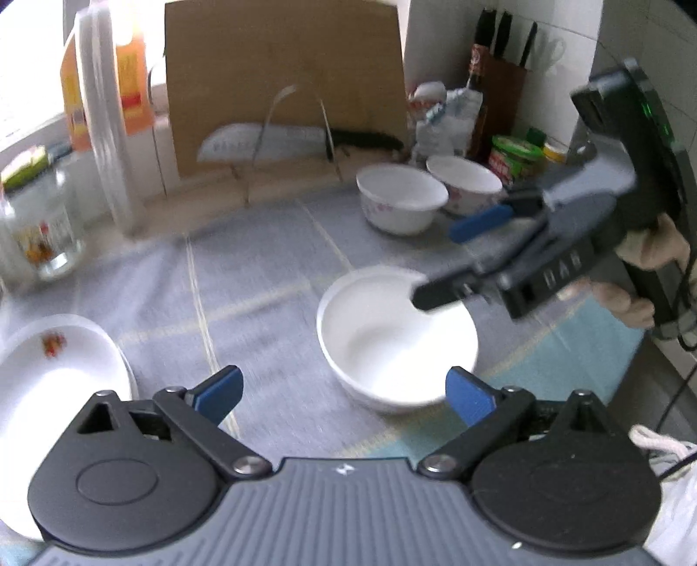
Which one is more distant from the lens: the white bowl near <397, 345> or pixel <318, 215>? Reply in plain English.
As for the white bowl near <397, 345> and pixel <318, 215>, the farther away is pixel <318, 215>.
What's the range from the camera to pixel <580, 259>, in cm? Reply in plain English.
From the viewpoint of this photo, pixel <580, 259> is 10.7 centimetres away.
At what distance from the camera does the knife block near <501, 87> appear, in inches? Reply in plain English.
Measured from the camera, the knife block near <501, 87> is 19.0 inches away.
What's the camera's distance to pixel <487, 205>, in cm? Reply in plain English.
Seen from the camera, pixel <487, 205> lies at a depth of 39.6 centimetres.
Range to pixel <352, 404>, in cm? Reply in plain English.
Measured from the camera, pixel <352, 404> is 22.3 centimetres away.
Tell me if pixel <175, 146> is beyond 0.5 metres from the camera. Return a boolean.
False
